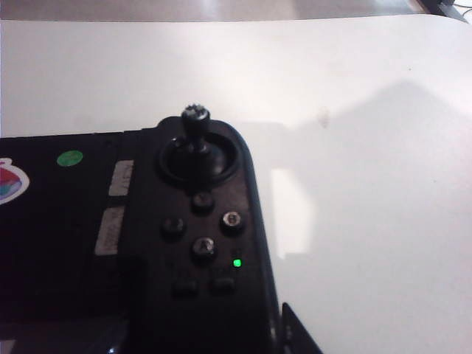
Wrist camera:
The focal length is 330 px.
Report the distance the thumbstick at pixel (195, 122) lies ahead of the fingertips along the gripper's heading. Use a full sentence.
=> Along the gripper's pointing direction, the thumbstick at pixel (195, 122) lies ahead of the fingertips by 3.8 cm.
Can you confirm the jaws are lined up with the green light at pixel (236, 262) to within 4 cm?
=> Yes.
